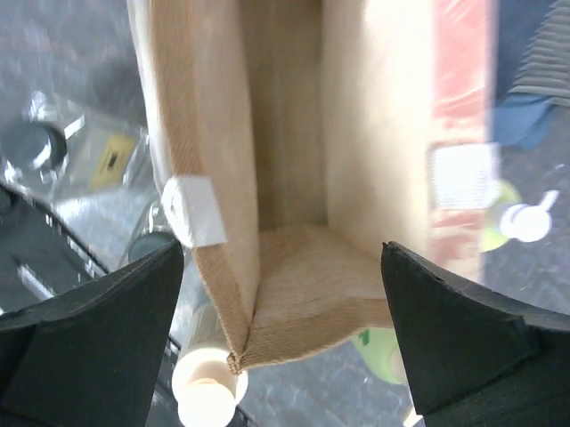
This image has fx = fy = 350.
- camera depth of point (233, 187): 24 cm
- d_depth(point (43, 299), point (399, 363)): 10 cm
- measured depth of point (500, 23): 38 cm
- point (538, 60) vs point (158, 245) farther: Point (538, 60)
- point (497, 232) depth (from camera): 31 cm
